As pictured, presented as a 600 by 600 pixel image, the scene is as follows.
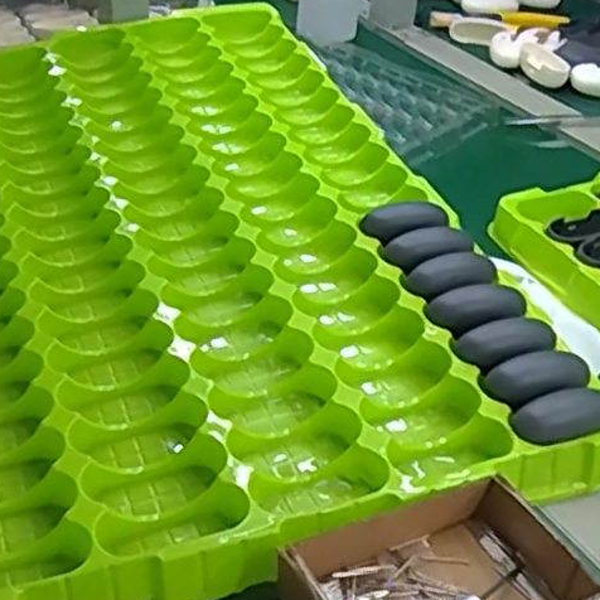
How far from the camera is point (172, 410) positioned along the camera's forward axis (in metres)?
0.463

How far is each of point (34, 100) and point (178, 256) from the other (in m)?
0.256

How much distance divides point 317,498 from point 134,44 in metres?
0.496

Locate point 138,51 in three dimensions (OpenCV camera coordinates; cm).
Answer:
(-14.8, -22.8, 75.5)

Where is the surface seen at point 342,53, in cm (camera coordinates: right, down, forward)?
(4.7, -27.5, 93.6)

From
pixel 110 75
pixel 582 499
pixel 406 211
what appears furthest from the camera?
pixel 110 75

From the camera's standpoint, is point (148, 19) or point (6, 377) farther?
point (148, 19)

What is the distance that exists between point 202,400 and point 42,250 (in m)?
0.187

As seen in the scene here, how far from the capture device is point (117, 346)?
50.3 cm

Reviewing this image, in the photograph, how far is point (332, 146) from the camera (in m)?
0.695

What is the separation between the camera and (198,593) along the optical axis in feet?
1.254

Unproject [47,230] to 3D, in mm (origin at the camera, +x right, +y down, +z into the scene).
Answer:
(-179, -50, 586)

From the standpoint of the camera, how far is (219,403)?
1.542 ft

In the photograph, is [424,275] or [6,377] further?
[424,275]

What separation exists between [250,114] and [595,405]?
375 mm

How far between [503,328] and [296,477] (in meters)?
0.164

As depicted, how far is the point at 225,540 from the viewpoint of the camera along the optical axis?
38.3cm

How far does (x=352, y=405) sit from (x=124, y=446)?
0.414 feet

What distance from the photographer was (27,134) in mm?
690

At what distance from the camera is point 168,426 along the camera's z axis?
465 mm

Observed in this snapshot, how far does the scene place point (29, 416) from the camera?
1.483 ft

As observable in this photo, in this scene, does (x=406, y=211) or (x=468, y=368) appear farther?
(x=406, y=211)

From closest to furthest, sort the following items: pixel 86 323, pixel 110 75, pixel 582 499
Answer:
pixel 582 499 < pixel 86 323 < pixel 110 75
